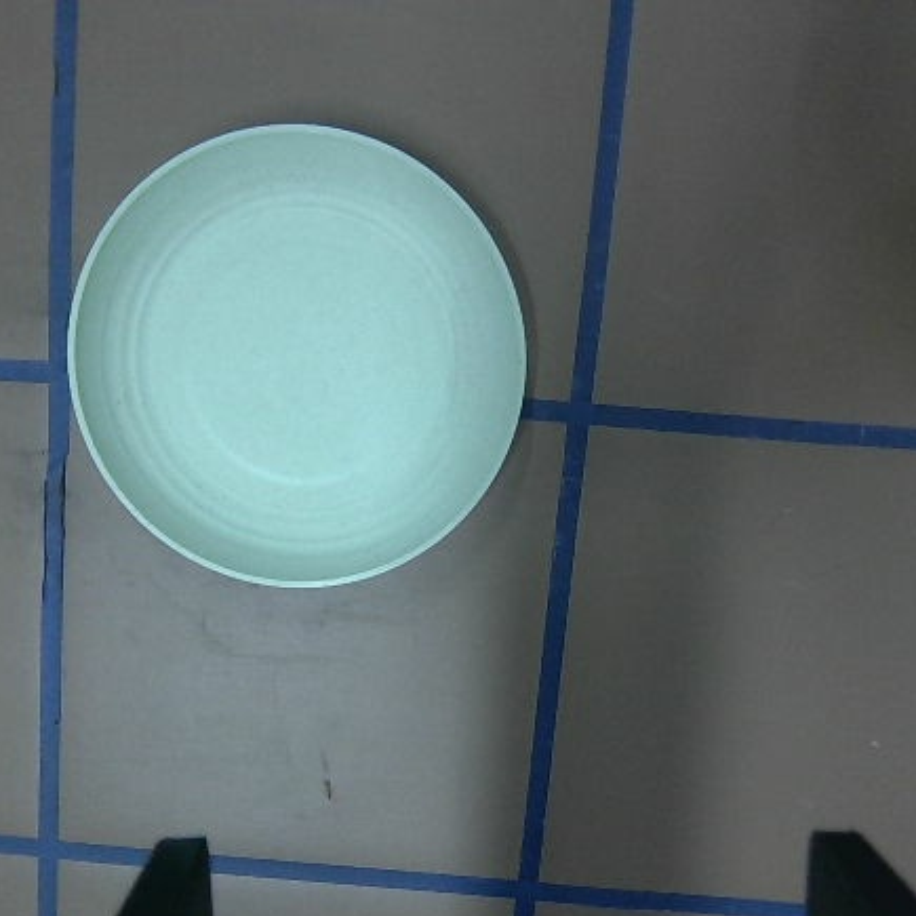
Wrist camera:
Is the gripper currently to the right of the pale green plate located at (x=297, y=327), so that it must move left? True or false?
true
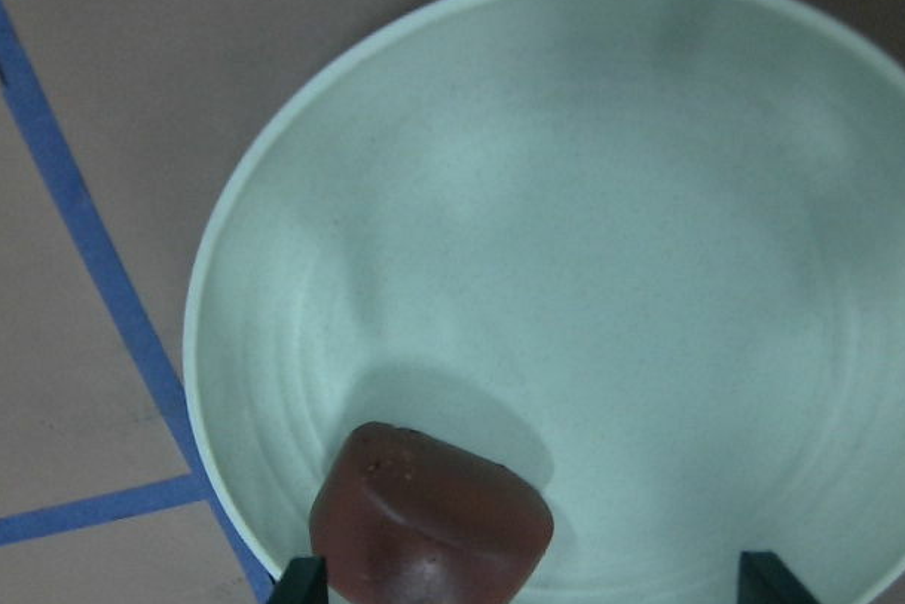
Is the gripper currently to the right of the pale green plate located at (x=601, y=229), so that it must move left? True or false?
false
